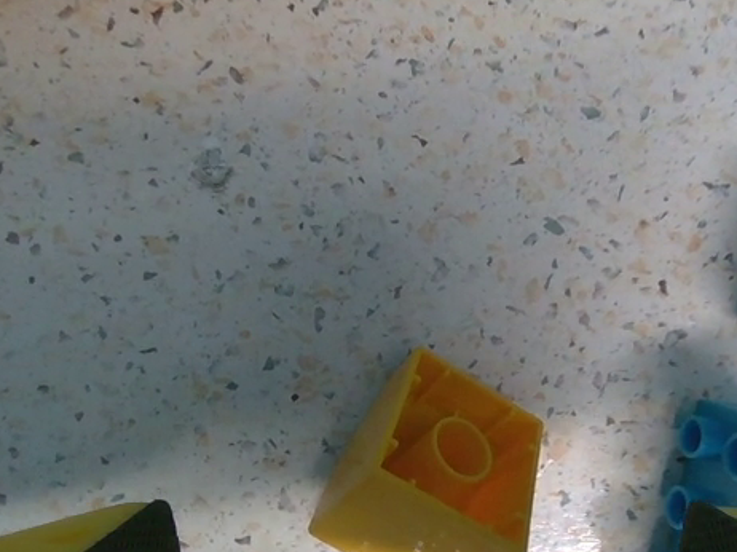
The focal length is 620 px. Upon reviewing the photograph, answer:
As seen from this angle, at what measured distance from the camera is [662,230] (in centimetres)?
13.6

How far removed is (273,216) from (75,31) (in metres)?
0.05

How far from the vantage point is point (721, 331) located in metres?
0.14

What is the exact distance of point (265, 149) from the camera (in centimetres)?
13.0

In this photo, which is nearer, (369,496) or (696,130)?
(369,496)

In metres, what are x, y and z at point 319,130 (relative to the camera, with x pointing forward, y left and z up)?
(0.131, 0.010, 0.030)

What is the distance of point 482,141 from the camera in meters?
0.13

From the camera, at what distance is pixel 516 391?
0.438 ft

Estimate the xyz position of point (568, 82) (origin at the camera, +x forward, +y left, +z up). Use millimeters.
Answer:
(134, -44, 42)

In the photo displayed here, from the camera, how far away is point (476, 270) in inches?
5.23

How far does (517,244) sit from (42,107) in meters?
0.10

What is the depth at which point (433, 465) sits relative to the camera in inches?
4.35

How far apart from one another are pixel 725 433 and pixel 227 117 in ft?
0.40

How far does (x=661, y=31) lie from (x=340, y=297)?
0.09 m

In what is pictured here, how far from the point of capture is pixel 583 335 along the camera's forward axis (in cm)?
13.5

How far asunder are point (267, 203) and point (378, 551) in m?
0.07

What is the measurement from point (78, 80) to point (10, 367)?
0.06 meters

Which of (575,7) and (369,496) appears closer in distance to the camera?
(369,496)

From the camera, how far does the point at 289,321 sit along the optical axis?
13.0 cm

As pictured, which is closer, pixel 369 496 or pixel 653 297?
pixel 369 496

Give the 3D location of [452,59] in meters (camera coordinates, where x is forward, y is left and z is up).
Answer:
(0.133, -0.018, 0.046)
